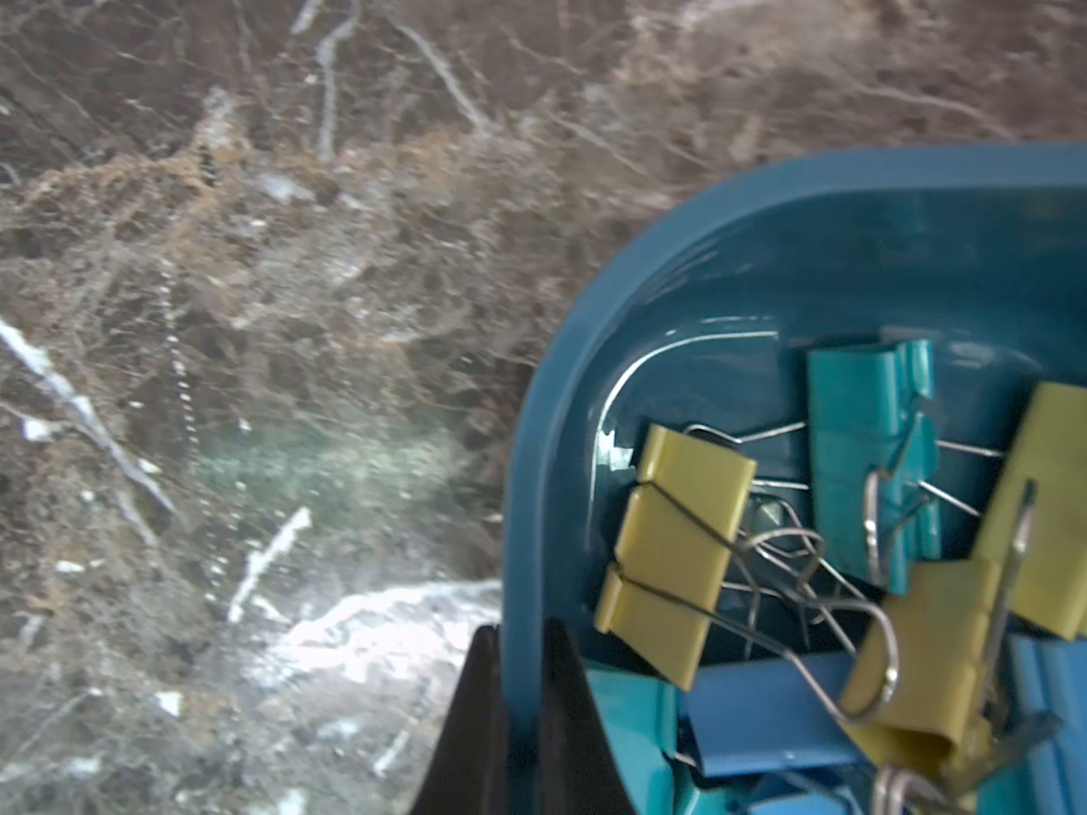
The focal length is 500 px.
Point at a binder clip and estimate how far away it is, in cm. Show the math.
Pixel: (675, 554)
Edges: (642, 657), (707, 441)
Apparent size = √((707 - 642)² + (657 - 441)²) = 226 px
Physical size ≈ 4.6 cm
Depth = focal length × physical size / apparent size = 500 × 4.6 / 226 = 10.2 cm
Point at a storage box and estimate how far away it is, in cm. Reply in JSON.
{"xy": [527, 462], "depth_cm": 7.0}
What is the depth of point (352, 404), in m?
0.141
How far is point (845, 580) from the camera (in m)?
0.112
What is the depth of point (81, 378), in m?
0.146
